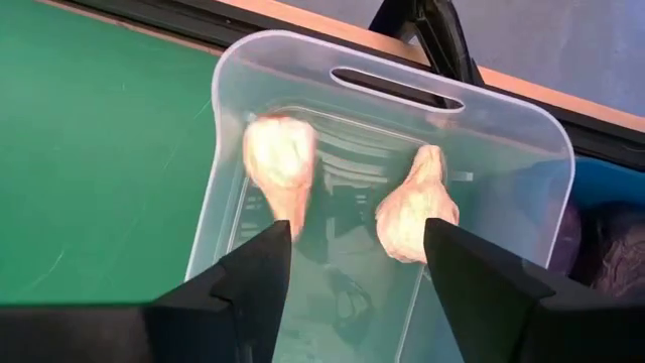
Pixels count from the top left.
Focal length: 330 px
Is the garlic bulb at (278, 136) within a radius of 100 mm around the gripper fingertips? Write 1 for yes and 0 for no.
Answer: 1
